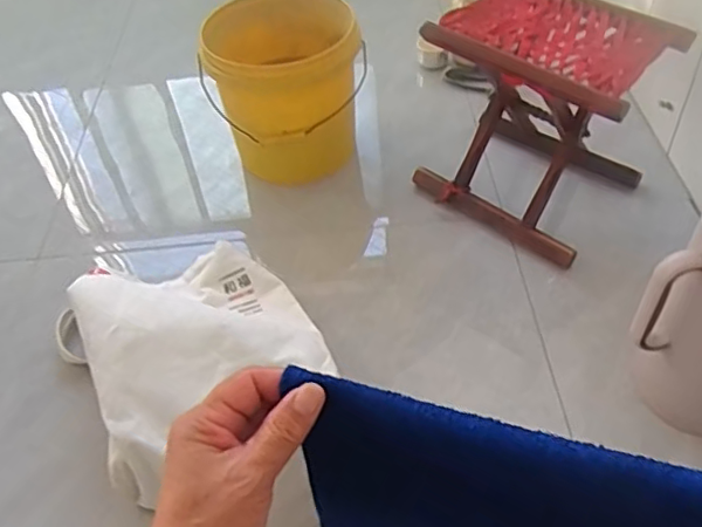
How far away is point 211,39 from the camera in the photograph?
1075 mm

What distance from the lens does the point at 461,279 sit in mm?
1036

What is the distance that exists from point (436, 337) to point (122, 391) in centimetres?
43.8

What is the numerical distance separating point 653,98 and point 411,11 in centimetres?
64.9

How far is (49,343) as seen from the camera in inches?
37.79

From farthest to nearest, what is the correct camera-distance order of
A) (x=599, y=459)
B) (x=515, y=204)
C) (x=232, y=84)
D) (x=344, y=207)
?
(x=515, y=204) > (x=344, y=207) > (x=232, y=84) > (x=599, y=459)

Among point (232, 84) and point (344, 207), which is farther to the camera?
point (344, 207)

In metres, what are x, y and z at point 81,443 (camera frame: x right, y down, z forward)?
(-0.359, 0.238, 0.898)

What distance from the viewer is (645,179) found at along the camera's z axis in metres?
1.149

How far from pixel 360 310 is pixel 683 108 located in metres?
0.657

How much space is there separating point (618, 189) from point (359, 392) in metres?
0.958

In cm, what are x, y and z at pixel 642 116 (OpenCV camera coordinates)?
(55.7, -28.0, 122.8)

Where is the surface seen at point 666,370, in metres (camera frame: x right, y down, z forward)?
(0.394, 0.133, 0.825)

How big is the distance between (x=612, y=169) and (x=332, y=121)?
51.5 centimetres

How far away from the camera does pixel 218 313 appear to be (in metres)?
0.867

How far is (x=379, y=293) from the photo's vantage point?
3.370 feet

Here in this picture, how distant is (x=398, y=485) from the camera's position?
1.248 feet

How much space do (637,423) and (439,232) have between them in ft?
1.340

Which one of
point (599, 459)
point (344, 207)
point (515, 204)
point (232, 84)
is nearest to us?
point (599, 459)

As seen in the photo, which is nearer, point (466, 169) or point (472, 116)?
point (466, 169)

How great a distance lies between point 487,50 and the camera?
87.2 cm

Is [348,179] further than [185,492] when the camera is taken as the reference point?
Yes

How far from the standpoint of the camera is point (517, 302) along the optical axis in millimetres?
998
